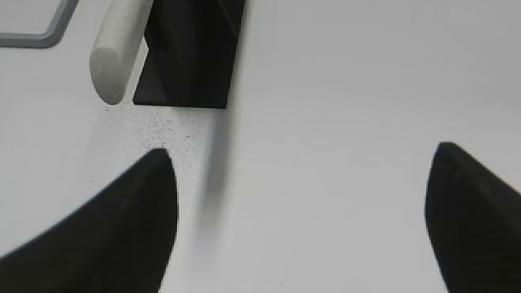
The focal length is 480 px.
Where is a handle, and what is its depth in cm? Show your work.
Position in the image: (118, 40)
Endpoints: (109, 9), (146, 22)
Size in the image = √((146 - 109)² + (22 - 9)²) = 39 px
True size ≈ 2.2 cm
Depth = focal length · true size / size in the image = 480 · 2.2 / 39 = 27.1 cm
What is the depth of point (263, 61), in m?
0.445
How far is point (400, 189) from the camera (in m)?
0.374
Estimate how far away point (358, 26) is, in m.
0.474
